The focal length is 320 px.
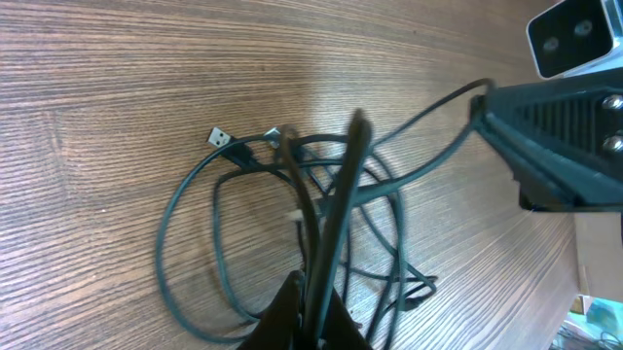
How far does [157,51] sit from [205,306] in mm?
154

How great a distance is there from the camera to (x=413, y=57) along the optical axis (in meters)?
0.337

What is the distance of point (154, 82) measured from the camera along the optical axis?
17.7 centimetres

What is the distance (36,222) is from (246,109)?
12.7cm

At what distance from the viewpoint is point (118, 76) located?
166 mm

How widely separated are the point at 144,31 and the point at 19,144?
0.274ft

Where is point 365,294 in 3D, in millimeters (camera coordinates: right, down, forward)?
(48, 106, 282)

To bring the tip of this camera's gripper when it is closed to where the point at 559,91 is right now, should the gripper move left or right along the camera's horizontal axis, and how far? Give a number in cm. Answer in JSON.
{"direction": "right", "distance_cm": 12.1}

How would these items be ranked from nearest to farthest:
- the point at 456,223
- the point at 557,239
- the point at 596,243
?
1. the point at 456,223
2. the point at 557,239
3. the point at 596,243

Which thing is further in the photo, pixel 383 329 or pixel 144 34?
pixel 383 329

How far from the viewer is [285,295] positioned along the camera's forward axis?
7.5 centimetres

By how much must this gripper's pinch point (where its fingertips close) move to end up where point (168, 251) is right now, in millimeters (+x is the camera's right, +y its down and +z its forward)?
(-81, 9, 85)

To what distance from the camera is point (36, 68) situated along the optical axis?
14.5 cm

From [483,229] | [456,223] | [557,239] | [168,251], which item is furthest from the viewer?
[557,239]

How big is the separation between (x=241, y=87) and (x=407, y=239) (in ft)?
0.722

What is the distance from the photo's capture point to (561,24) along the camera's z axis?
0.194m

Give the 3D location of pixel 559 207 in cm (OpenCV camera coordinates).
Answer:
(14.0, 1.8, 17.7)

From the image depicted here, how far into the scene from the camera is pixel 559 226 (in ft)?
2.163

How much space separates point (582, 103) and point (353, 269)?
0.194 m

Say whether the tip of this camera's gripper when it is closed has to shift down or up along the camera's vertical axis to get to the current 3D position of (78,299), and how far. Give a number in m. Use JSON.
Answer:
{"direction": "down", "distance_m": 0.027}

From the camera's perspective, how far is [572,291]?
2.369 ft

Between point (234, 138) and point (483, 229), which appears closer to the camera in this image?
point (234, 138)

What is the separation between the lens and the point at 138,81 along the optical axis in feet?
0.564

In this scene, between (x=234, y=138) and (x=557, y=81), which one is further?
(x=234, y=138)

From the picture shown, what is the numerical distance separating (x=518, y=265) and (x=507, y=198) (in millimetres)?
119

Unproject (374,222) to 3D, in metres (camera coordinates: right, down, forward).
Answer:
(0.057, 0.043, 0.291)

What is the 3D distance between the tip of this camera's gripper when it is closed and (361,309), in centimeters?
20.7
